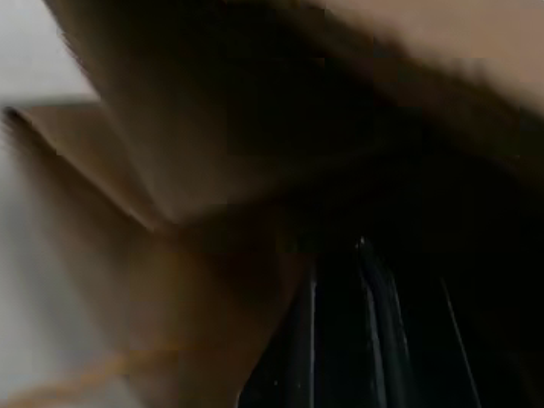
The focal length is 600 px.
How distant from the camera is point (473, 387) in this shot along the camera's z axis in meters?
0.06

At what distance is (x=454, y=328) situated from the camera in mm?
66

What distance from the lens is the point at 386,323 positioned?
0.07 metres

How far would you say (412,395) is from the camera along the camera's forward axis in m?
0.06

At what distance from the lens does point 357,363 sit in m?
0.06
